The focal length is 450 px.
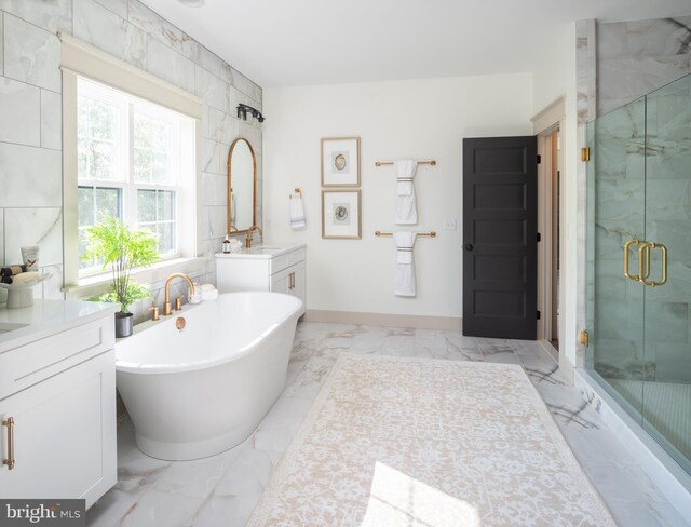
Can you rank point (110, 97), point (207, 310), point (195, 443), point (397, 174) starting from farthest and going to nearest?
point (397, 174)
point (207, 310)
point (110, 97)
point (195, 443)

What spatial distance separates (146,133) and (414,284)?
2891 millimetres

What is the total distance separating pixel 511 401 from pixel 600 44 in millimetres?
2608

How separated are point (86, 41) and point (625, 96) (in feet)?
11.5

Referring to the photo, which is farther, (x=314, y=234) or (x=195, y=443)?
(x=314, y=234)

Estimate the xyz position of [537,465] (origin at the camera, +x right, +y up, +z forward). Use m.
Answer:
(0.93, -0.98, 2.18)

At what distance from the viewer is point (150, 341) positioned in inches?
104

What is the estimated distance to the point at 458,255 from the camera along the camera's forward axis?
15.5 feet

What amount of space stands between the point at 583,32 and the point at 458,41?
0.92 m

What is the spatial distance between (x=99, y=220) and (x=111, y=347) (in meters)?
1.20

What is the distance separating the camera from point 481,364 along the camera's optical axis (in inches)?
144

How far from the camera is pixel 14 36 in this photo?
2.03 metres

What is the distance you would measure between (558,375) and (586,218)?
1.20 metres

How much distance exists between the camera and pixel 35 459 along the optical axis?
1508mm

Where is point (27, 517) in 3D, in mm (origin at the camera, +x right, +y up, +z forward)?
(-1050, -840, 1482)

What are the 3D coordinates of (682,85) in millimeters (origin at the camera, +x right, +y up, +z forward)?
(1658, 873, 2205)

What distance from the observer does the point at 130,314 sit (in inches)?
99.5

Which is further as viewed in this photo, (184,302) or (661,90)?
(184,302)

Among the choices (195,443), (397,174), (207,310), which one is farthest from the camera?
(397,174)

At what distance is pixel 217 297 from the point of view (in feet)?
11.4

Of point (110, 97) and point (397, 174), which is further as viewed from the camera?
point (397, 174)

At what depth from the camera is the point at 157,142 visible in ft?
11.0

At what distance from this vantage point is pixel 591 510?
1.84 metres
